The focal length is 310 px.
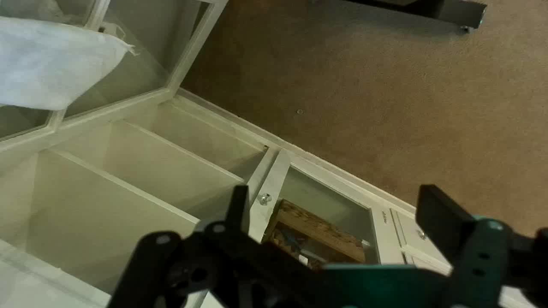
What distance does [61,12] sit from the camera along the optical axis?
56.3 centimetres

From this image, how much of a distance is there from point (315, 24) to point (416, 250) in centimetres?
92.3

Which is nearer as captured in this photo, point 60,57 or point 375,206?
point 60,57

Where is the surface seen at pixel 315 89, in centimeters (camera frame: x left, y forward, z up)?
(-16.5, 132.5, 28.1)

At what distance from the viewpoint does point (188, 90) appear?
1.44 metres

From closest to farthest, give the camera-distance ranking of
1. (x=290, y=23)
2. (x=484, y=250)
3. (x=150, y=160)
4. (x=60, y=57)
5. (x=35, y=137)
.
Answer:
(x=484, y=250) < (x=60, y=57) < (x=35, y=137) < (x=150, y=160) < (x=290, y=23)

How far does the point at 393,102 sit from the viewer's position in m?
1.28

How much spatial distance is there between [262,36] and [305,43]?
0.18 meters

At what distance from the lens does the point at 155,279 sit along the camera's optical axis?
0.294ft

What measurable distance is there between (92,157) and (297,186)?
29.69 inches

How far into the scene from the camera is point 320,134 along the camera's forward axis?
4.540ft

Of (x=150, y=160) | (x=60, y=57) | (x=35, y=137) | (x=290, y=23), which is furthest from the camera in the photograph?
(x=290, y=23)

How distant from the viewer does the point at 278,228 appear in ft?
3.08

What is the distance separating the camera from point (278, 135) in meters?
1.43

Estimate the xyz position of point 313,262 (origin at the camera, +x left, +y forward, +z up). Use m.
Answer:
(-0.111, 0.949, -0.323)

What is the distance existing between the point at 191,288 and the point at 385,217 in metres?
1.21

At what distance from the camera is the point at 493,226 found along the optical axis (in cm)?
11.5

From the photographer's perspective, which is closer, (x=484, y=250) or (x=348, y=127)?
(x=484, y=250)

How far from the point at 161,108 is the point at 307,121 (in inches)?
25.09

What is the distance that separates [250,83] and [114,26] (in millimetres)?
687

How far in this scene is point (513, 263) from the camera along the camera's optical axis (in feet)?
0.37

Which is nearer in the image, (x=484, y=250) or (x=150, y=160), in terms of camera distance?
(x=484, y=250)

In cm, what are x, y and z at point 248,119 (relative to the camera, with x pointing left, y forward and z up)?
(12.9, 143.1, 16.4)
